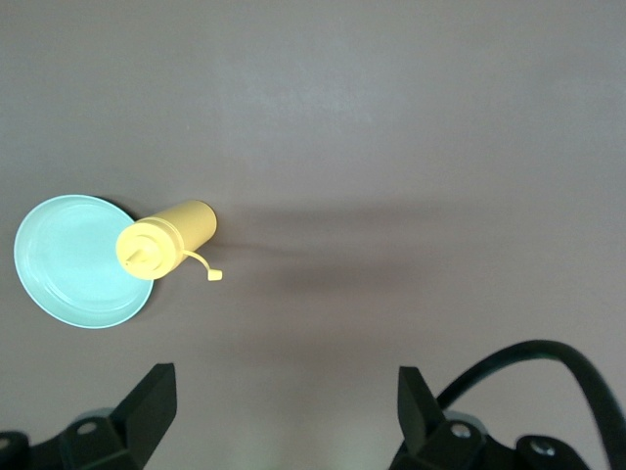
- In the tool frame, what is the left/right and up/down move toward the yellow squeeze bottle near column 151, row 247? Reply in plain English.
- It needs 6.0 inches left and 0.9 inches up.
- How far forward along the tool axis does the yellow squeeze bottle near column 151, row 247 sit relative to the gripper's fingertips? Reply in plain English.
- Around 8.7 inches forward.
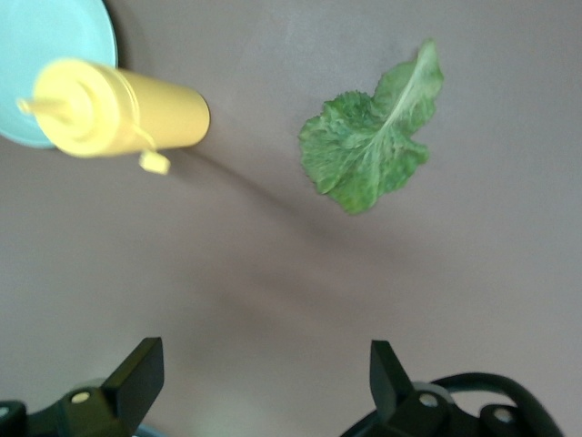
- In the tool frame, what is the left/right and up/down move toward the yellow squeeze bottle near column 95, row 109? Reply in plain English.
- It needs 4.5 inches left and 4.8 inches up.
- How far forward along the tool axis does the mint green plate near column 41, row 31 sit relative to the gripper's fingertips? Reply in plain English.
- Around 9.7 inches forward.
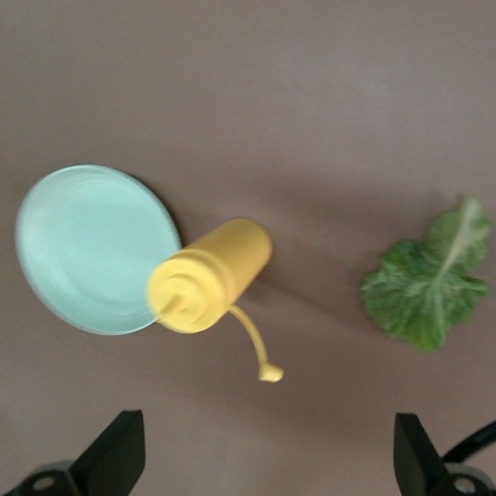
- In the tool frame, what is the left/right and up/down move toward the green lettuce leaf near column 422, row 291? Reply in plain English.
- It needs 5.6 inches right and 0.0 inches up.
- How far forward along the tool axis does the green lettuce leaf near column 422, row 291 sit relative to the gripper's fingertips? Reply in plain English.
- Around 11.2 inches forward.
